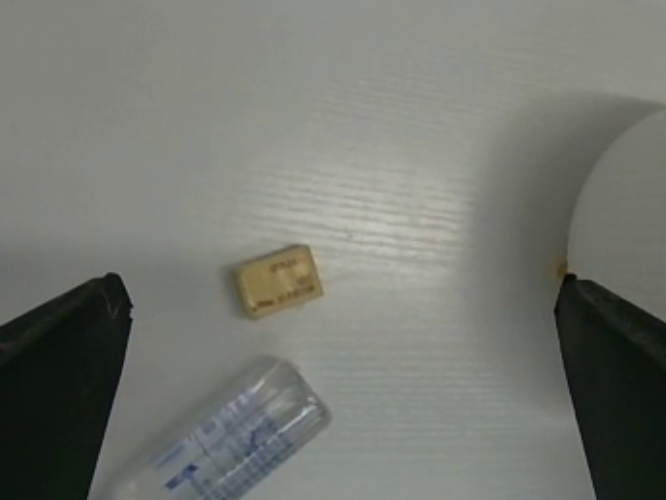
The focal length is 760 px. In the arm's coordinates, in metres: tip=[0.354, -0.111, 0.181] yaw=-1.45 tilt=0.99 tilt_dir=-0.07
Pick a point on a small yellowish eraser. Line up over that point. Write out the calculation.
Small yellowish eraser: at (282, 278)
Spot straight below the gripper: (241, 284)
Gap right in the picture: about 0.017 m
Gap up in the picture: about 0.002 m
Picture right, in the arm's axes = (cos(yaw), sin(yaw)) = (cos(-1.45), sin(-1.45)) = (0.121, -0.993)
Picture up, in the arm's axes = (-sin(yaw), cos(yaw)) = (0.993, 0.121)
Move = gap right * picture right + gap up * picture up = 0.017 * (0.121, -0.993) + 0.002 * (0.993, 0.121) = (0.004, -0.017) m
Goal = tip + move = (0.354, -0.111) + (0.004, -0.017) = (0.358, -0.128) m
Length of the move = sqrt(0.004^2 + (-0.017)^2) = 0.017 m
Lined up before moving (within 0.02 m)? 0.017 < 0.02, so yes
